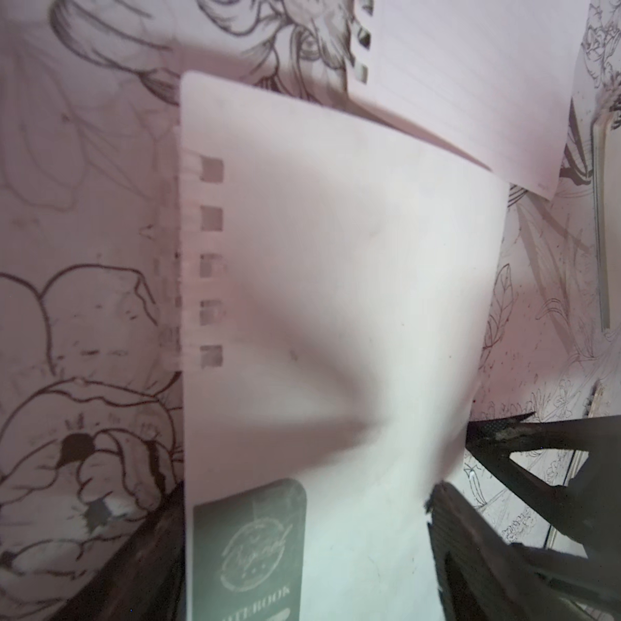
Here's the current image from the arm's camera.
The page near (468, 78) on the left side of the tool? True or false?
false
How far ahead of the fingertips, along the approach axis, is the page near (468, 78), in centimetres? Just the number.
9.9
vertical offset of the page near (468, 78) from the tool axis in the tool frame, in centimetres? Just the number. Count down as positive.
-10.1
